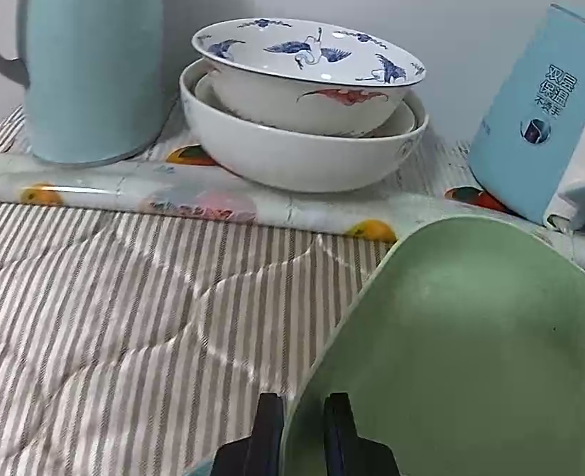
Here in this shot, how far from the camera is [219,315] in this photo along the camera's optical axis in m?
0.258

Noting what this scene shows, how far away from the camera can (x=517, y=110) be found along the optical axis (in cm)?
33.9

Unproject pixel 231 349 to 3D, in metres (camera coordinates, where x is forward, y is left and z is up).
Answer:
(0.244, 0.036, -0.064)

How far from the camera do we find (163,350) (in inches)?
9.28

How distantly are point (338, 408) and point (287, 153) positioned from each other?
192mm

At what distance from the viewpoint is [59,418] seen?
0.644ft

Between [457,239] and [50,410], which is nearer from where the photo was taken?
[457,239]

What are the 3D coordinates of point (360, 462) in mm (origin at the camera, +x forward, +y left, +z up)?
(83, -14, -47)

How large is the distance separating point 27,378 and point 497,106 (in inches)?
16.87

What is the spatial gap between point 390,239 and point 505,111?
0.573 ft

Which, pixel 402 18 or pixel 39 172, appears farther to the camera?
pixel 402 18

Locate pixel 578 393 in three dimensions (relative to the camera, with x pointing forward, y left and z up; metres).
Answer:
(0.143, -0.119, -0.060)

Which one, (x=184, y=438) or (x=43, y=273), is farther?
(x=43, y=273)

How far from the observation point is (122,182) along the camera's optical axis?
29.6 cm

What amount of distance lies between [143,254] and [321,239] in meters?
0.126

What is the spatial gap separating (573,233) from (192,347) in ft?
1.088

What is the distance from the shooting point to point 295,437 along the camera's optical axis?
10.8cm

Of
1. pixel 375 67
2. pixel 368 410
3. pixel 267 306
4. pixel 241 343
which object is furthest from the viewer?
pixel 375 67

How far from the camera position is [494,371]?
147mm

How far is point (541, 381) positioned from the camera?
0.147 meters

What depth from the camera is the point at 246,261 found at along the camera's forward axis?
11.48 inches

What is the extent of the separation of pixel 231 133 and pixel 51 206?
6.08 inches

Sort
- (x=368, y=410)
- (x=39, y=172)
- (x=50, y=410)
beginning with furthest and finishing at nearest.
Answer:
(x=39, y=172) > (x=50, y=410) > (x=368, y=410)
